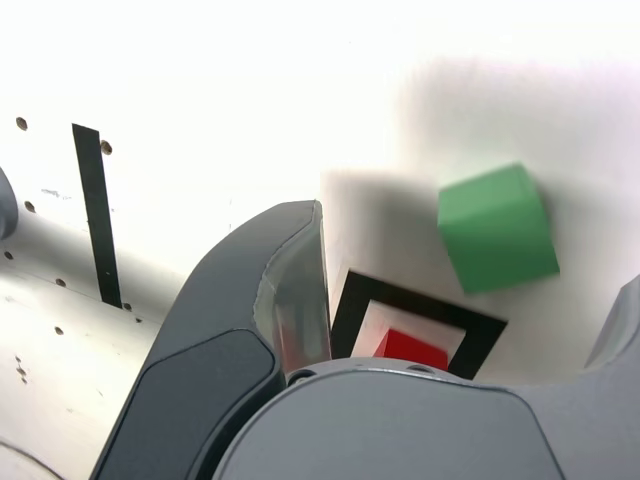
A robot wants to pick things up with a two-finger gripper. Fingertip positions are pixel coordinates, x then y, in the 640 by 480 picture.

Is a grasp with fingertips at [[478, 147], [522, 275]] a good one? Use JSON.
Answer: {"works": true}

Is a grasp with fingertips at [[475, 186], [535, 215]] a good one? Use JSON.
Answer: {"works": false, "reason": "too_narrow"}

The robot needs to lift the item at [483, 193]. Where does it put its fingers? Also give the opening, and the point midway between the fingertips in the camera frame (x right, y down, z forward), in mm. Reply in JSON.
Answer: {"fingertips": [[428, 236], [564, 198]], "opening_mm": 63, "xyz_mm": [84, -11, 188]}

